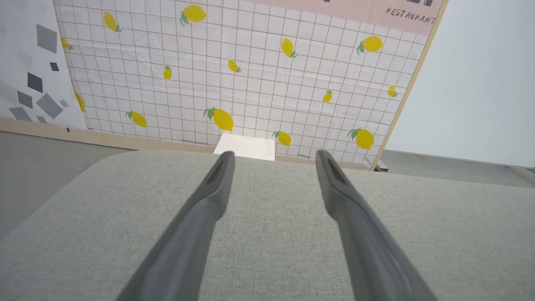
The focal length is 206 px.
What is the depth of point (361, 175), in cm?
35.0
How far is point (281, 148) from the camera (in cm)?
89.4
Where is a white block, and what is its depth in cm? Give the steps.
Location: (246, 146)
Edge pixels: (218, 142), (275, 149)
Apparent span = √((275 - 218)² + (149 - 142)²) = 57 px
Physical span ≈ 22.4 cm
Distance from the camera = focal length × physical span / apparent span = 206 × 22.4 / 57 = 81.0 cm
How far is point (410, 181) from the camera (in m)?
0.347
